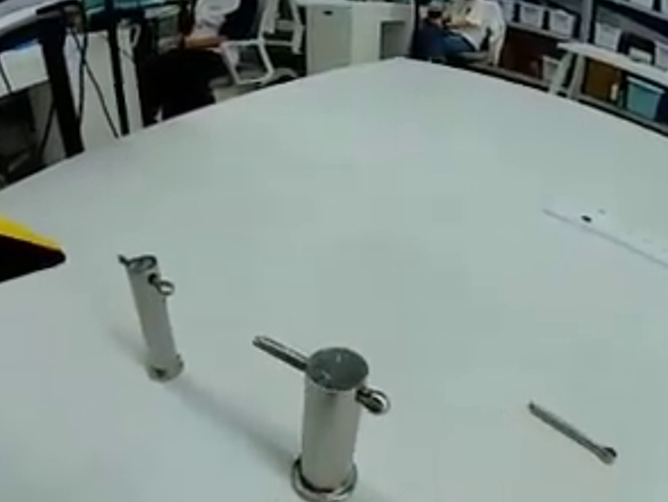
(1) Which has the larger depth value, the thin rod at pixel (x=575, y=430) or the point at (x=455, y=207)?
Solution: The point at (x=455, y=207)
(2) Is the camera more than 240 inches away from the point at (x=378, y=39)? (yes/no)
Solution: No
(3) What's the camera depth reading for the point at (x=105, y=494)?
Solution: 6.1 inches
